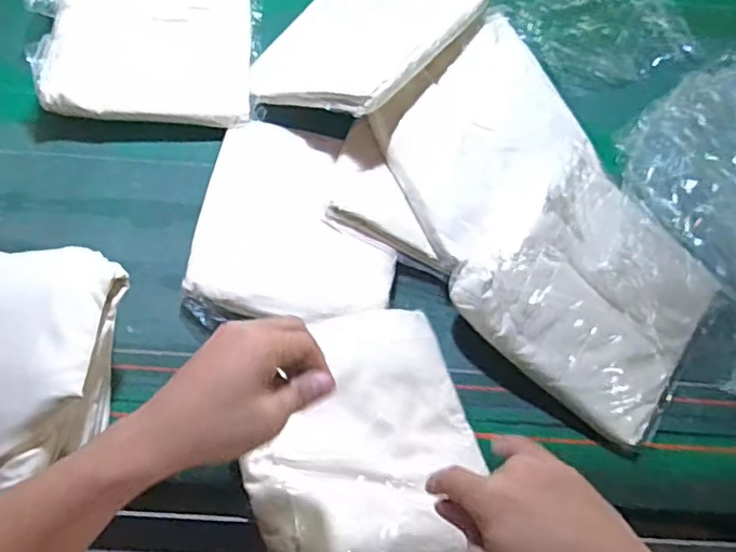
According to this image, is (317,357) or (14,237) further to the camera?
(14,237)

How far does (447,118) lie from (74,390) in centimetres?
44.7

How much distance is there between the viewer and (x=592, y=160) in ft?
2.21

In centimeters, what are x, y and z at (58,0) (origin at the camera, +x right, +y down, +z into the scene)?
(-34.4, -30.6, 66.4)

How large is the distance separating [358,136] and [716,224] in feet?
1.24

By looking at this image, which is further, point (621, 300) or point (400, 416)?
point (621, 300)

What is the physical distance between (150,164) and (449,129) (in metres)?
0.33

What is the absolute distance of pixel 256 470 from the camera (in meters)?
0.50

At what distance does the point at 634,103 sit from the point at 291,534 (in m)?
0.61

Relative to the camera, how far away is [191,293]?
577 millimetres

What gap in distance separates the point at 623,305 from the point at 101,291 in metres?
0.47

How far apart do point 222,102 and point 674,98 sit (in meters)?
0.51

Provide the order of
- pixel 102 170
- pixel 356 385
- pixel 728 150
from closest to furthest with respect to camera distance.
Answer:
pixel 356 385, pixel 102 170, pixel 728 150

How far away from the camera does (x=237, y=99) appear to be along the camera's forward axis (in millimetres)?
682

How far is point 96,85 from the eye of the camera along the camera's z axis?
63.5 centimetres

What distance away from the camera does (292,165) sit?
65.3cm

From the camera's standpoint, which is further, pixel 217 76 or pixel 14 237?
pixel 217 76

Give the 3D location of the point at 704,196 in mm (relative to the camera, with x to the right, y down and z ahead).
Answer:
(341, -81, 701)

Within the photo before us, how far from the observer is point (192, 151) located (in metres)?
0.71

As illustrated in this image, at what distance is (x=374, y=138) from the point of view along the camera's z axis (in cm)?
65.1

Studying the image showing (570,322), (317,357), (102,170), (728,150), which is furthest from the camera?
(728,150)

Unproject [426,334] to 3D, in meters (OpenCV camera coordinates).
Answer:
(0.053, 0.057, 0.609)

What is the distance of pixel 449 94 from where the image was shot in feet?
2.18
